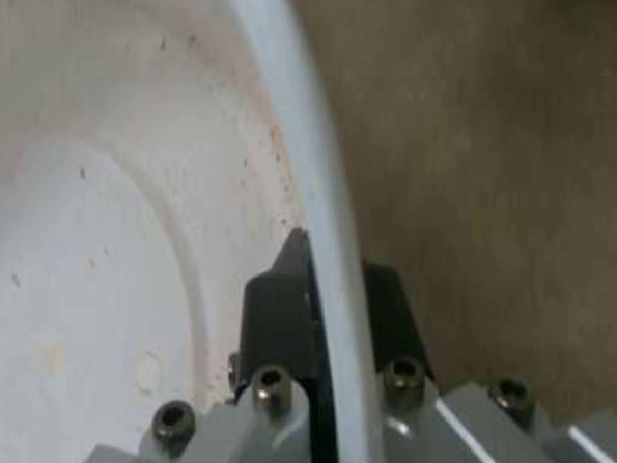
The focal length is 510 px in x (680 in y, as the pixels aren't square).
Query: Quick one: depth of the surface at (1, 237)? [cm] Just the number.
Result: 19.1
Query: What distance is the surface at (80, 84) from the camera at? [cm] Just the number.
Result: 18.4
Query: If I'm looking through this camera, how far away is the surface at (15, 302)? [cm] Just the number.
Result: 19.1
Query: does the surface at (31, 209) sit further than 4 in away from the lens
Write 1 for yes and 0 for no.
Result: 1
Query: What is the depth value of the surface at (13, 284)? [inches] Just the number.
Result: 7.5
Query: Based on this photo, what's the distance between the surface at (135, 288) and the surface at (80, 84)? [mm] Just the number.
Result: 61
